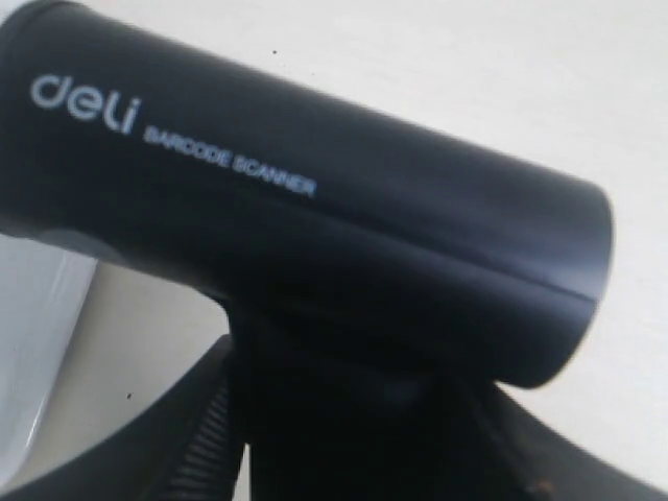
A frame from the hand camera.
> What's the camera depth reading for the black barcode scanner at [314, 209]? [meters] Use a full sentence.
The depth at the black barcode scanner at [314, 209] is 0.081 m.
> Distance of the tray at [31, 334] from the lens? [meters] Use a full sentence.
In this image, the depth of the tray at [31, 334] is roughly 0.185 m.
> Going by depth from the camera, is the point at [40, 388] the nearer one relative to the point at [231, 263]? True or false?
False
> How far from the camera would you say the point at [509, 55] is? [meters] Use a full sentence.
The camera is separated from the point at [509, 55] by 0.203 m.
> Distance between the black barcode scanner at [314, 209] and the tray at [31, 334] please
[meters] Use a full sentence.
The estimated distance from the tray at [31, 334] to the black barcode scanner at [314, 209] is 0.153 m.
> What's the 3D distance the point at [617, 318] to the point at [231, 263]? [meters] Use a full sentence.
The straight-line distance between the point at [617, 318] and the point at [231, 263] is 0.151 m.
